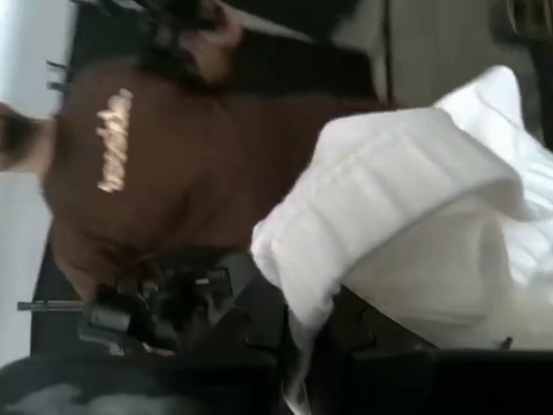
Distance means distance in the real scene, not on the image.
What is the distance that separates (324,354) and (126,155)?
0.704 metres

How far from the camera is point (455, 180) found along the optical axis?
9.5 centimetres

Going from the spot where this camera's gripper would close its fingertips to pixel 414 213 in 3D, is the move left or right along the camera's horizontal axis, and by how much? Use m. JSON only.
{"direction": "right", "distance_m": 0.028}

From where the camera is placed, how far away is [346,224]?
3.54 inches

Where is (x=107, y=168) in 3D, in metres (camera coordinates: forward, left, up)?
(0.691, 0.321, 0.074)

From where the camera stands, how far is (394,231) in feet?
0.294

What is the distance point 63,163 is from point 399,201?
739 mm

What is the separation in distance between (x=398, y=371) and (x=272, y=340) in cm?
2.4

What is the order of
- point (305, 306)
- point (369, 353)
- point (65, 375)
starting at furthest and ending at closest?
1. point (305, 306)
2. point (369, 353)
3. point (65, 375)

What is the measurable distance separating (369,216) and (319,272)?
0.73 inches

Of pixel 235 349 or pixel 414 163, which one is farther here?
pixel 414 163

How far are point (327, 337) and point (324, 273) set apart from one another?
0.065 feet

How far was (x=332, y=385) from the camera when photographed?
0.216 feet

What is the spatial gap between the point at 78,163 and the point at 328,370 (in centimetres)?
73.8

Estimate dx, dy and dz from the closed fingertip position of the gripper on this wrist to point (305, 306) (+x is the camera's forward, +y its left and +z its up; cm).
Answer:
(-2.8, -0.2, -0.3)

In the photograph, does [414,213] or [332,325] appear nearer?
[332,325]

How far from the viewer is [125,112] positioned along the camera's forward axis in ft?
2.296

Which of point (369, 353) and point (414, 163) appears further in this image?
point (414, 163)

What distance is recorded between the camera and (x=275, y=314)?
71mm

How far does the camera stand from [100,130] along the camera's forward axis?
0.693 metres

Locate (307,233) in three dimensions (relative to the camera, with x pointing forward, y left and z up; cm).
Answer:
(9.0, -0.7, -0.6)

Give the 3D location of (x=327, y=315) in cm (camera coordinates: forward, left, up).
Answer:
(7.1, -1.0, -2.0)

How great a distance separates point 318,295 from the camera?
0.258 ft

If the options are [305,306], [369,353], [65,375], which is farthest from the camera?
[305,306]

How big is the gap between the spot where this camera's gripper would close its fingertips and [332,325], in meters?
0.043

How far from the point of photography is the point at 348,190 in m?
0.093
